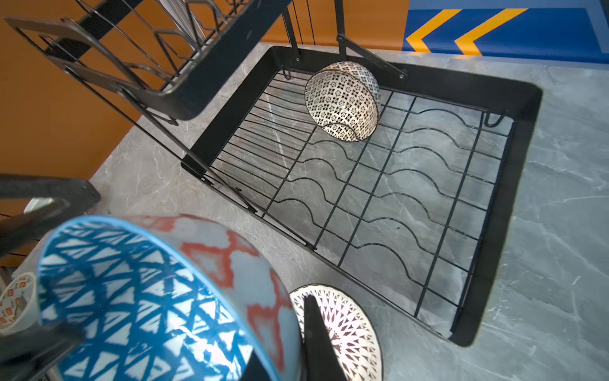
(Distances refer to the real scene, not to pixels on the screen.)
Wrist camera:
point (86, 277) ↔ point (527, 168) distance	17.0 inches.
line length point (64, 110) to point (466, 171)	30.8 inches.
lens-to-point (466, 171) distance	11.1 inches.
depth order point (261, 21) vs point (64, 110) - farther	Point (64, 110).
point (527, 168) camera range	10.7 inches.
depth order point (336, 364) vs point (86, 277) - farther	Point (86, 277).
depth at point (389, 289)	10.2 inches.
